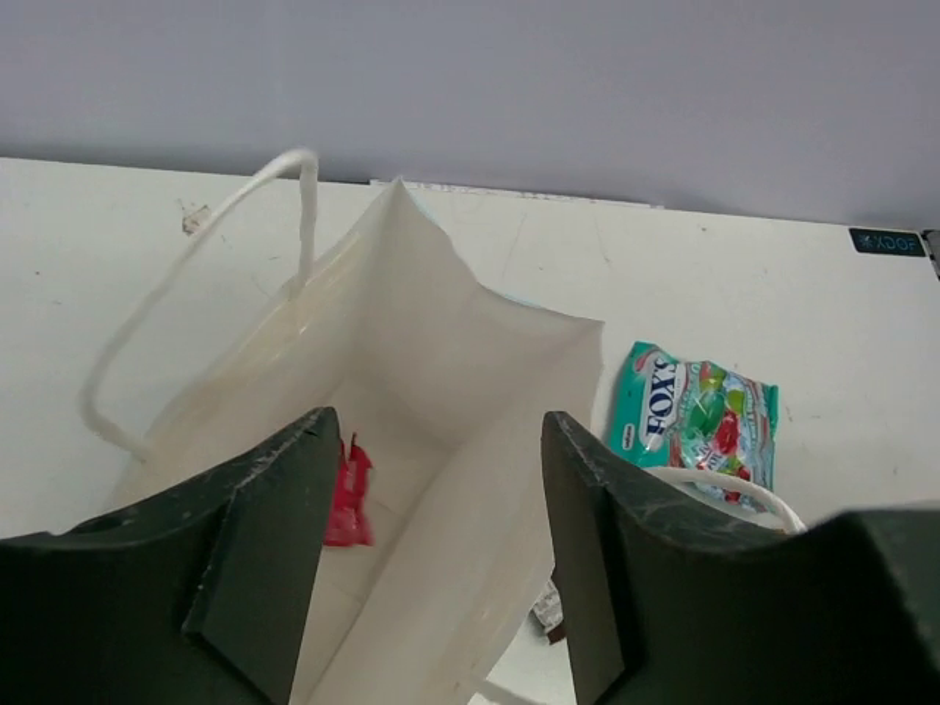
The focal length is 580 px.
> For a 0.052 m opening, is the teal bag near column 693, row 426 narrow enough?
no
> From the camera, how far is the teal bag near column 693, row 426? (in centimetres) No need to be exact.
It's roughly 51 cm from the lens.
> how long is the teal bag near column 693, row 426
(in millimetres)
It's 158 mm long.
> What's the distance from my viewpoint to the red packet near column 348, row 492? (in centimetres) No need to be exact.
The depth is 41 cm.
